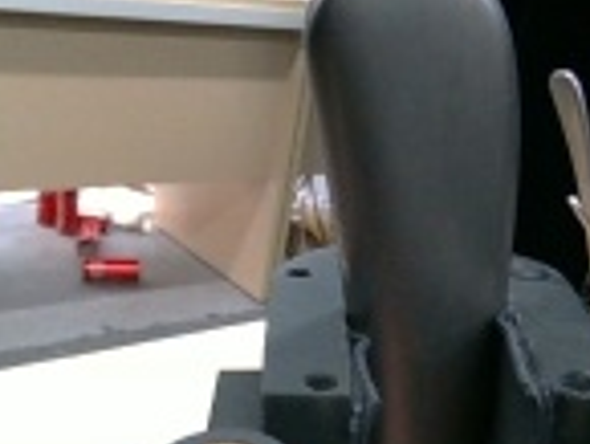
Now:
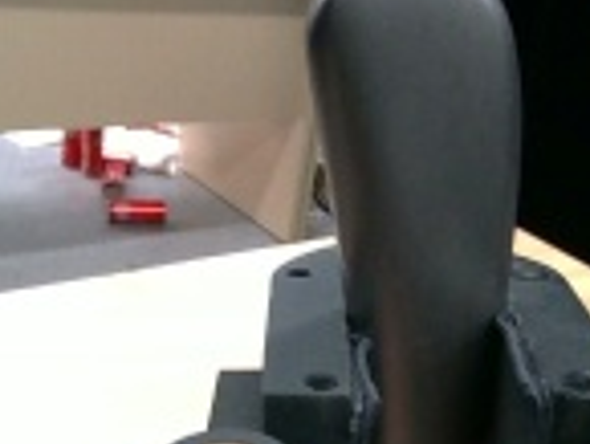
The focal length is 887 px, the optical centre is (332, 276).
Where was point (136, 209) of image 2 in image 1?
[110, 267]
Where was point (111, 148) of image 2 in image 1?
[87, 206]
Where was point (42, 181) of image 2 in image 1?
[17, 238]
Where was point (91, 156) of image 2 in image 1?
[66, 214]
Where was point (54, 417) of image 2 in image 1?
out of view
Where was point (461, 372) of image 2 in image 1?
on the gripper
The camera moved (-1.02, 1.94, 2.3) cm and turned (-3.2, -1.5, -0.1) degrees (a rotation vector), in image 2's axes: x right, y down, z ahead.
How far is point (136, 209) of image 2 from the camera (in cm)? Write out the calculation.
In image 1: (110, 267)
Lens distortion: small
Corrected for the turn = (110, 267) rotated by (3.2, 1.5, 0.1) degrees = (134, 217)
Parallax in y = 217 - 209 = 8 px, too small to triangulate
Depth ≈ 216.8 cm
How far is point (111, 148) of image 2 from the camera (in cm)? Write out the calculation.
In image 1: (87, 206)
Lens distortion: small
Corrected for the turn = (87, 206) rotated by (3.2, 1.5, 0.1) degrees = (111, 156)
Parallax in y = 156 - 148 = 8 px, too small to triangulate
Depth ≈ 246.5 cm
